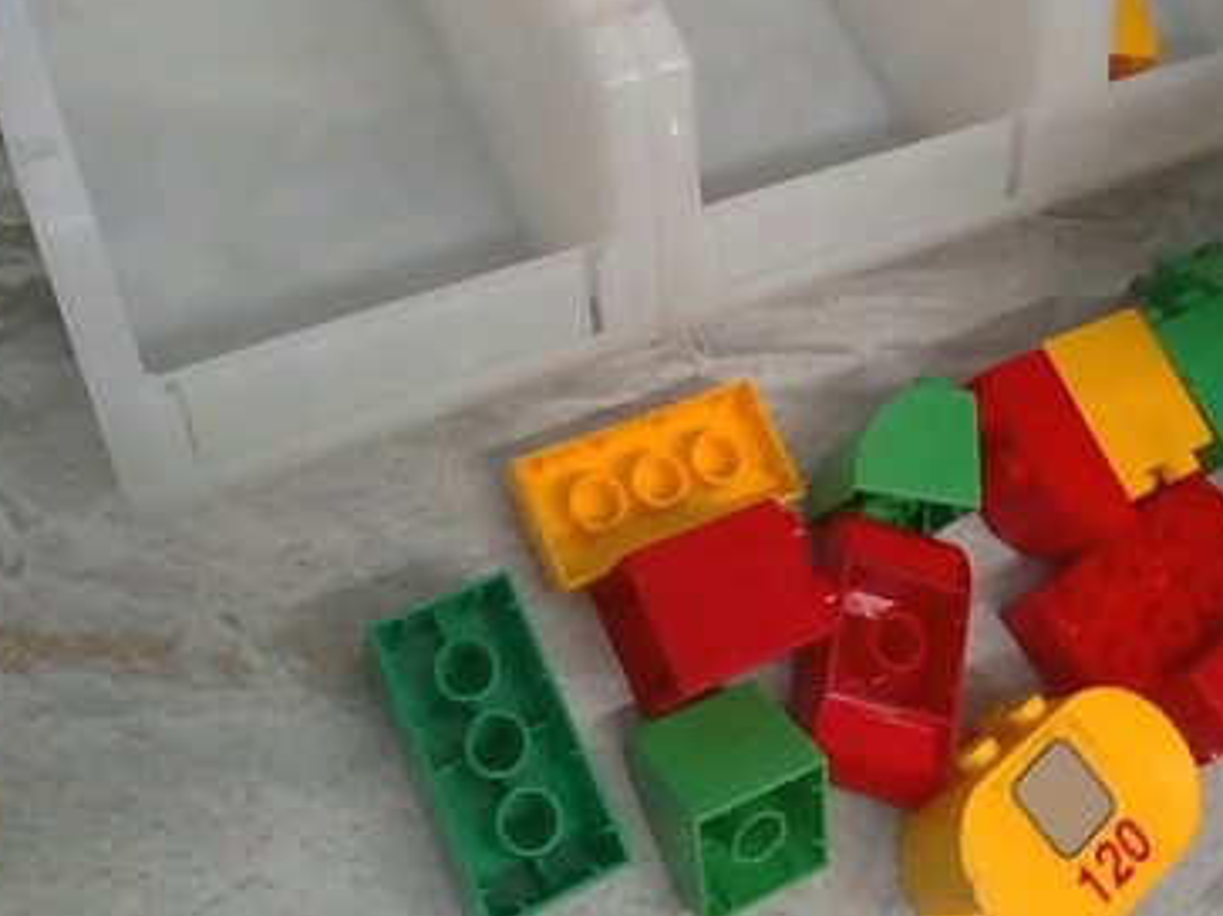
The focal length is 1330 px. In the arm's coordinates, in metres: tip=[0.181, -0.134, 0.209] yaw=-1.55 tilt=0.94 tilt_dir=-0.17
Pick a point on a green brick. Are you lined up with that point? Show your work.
Green brick: pixel (523, 826)
Going straight down, the gripper lands at: (390, 908)
Error right in the picture ≈ 0.024 m
Error up in the picture ≈ 0.014 m
Picture right, in the arm's axes = (cos(yaw), sin(yaw)) = (cos(-1.55), sin(-1.55)) = (0.021, -1.000)
Picture up, in the arm's axes = (-sin(yaw), cos(yaw)) = (1.000, 0.021)
Move = error right × picture right + error up × picture up = 0.024 × (0.021, -1.000) + 0.014 × (1.000, 0.021) = (0.015, -0.024) m
Goal = tip + move = (0.181, -0.134) + (0.015, -0.024) = (0.196, -0.158) m
Length of the move = √(0.015² + (-0.024)²) = 0.028 m
Lined up (within 0.02 m)? 0.028 ≥ 0.02, so no
